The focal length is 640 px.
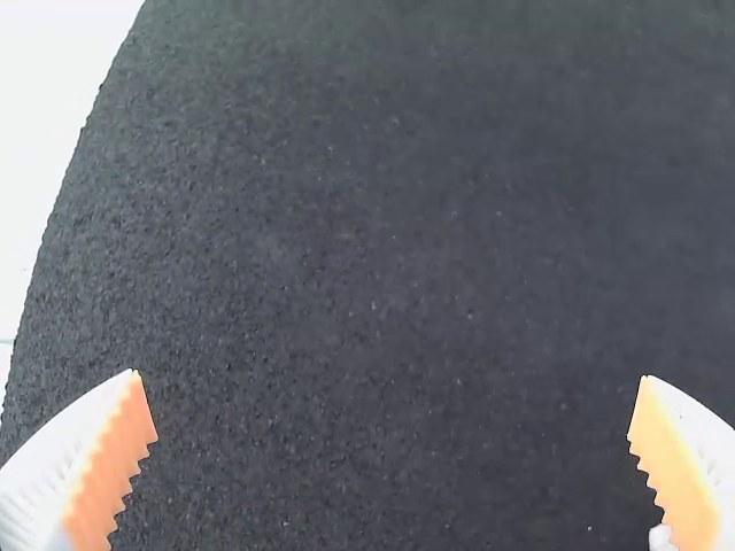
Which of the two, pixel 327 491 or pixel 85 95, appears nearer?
pixel 327 491

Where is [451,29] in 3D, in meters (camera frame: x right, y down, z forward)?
(0.036, -0.166, 0.378)

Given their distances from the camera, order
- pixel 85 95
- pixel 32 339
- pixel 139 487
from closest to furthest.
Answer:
pixel 139 487, pixel 32 339, pixel 85 95

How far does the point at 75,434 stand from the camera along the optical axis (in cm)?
9.9

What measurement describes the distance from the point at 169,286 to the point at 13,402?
96mm

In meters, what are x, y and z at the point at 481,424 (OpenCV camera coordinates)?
(0.034, 0.055, 0.248)

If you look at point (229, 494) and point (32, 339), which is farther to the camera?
point (32, 339)

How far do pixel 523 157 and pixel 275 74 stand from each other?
0.15 m

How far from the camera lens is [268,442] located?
237 millimetres

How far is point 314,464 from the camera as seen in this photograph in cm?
23.4

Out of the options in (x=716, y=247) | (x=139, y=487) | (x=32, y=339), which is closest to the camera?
(x=139, y=487)

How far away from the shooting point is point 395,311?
0.27 metres

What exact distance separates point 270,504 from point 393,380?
0.07 metres

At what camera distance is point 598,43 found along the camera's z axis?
1.276 ft

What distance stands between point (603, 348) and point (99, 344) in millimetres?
223

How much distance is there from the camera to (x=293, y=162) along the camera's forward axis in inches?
12.15

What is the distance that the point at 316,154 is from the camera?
31.2cm

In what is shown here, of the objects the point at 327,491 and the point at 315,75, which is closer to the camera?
the point at 327,491

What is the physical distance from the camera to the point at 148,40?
0.36m

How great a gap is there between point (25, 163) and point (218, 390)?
0.653 feet

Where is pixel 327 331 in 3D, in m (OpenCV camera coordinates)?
(-0.028, 0.018, 0.263)

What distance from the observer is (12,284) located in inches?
10.61

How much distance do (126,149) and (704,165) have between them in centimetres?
33.4
